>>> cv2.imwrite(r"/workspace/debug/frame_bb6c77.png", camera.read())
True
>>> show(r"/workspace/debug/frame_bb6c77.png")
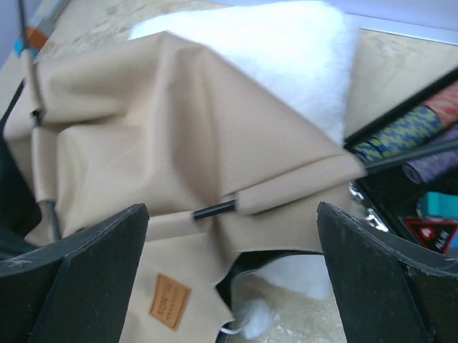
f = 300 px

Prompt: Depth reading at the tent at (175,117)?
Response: 20.4 cm

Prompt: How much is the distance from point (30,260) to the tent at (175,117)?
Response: 14.0 cm

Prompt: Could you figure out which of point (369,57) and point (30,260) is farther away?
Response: point (369,57)

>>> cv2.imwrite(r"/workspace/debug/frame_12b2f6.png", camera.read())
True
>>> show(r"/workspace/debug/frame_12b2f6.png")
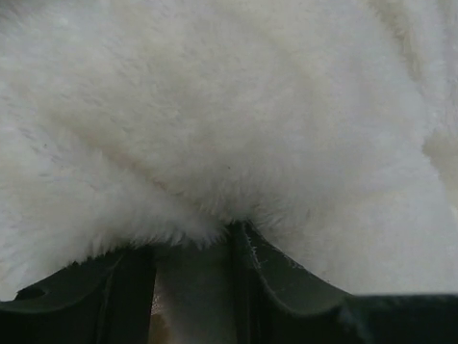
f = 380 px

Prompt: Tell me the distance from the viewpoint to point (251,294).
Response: 7.3 cm

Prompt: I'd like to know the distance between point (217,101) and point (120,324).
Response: 6.9 cm

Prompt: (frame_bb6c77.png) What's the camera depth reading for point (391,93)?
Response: 39.9 cm

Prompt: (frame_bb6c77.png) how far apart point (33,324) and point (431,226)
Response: 37.2 cm

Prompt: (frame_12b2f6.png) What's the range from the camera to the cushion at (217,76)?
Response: 11.8 cm

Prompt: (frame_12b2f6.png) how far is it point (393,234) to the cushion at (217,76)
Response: 9.7 cm

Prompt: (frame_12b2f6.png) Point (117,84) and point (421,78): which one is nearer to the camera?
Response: point (117,84)

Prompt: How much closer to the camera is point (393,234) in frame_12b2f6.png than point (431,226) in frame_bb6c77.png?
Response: 16.7 cm

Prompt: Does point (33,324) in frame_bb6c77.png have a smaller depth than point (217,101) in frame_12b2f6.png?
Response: yes

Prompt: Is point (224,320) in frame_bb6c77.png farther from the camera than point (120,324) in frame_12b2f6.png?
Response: yes

